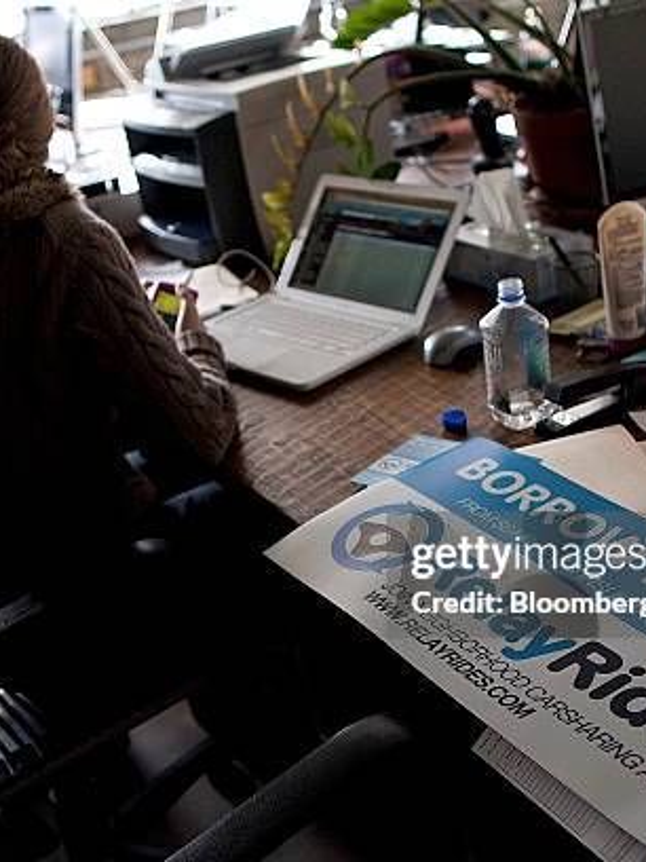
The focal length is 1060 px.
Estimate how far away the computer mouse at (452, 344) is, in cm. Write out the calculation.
Opposite edges: (422, 347), (481, 347)
Actual size ~ 8.2 cm
Size in pixels = 481 - 422 = 59 px
Depth = focal length * actual size / size in pixels = 1060 * 8.2 / 59 = 147.3 cm
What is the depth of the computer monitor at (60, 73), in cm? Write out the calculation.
Opposite edges: (63, 5), (62, 126)
Actual size ~ 32.3 cm
Size in pixels = sqrt((63 - 62)**2 + (126 - 5)**2) = 121 px
Depth = focal length * actual size / size in pixels = 1060 * 32.3 / 121 = 283.0 cm
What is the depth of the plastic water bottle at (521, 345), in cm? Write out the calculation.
Opposite edges: (508, 277), (526, 430)
Actual size ~ 19.2 cm
Size in pixels = sqrt((526 - 508)**2 + (430 - 277)**2) = 154 px
Depth = focal length * actual size / size in pixels = 1060 * 19.2 / 154 = 132.2 cm
